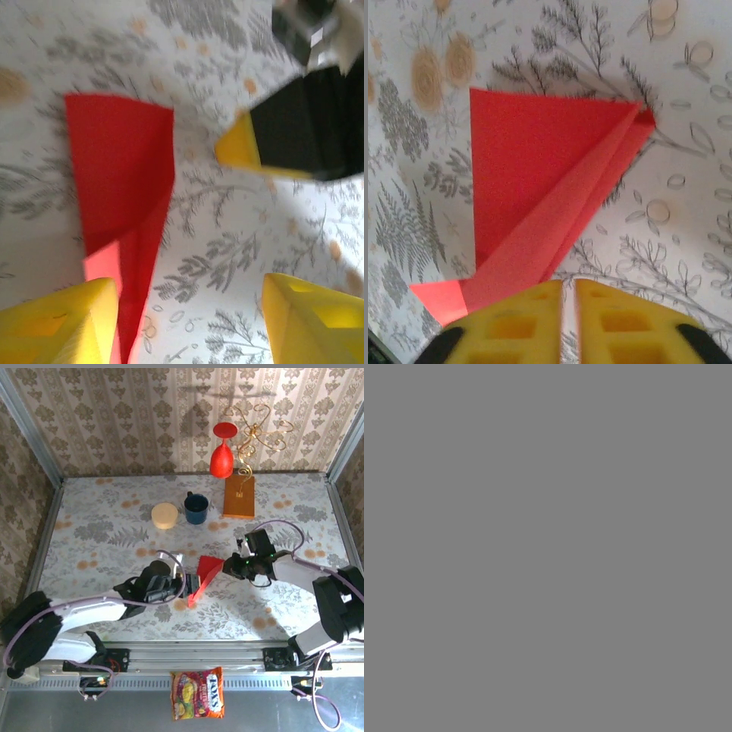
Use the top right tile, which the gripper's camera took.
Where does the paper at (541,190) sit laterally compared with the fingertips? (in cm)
1.2cm to the left.
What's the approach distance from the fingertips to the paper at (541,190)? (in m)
About 0.057m, forward only.
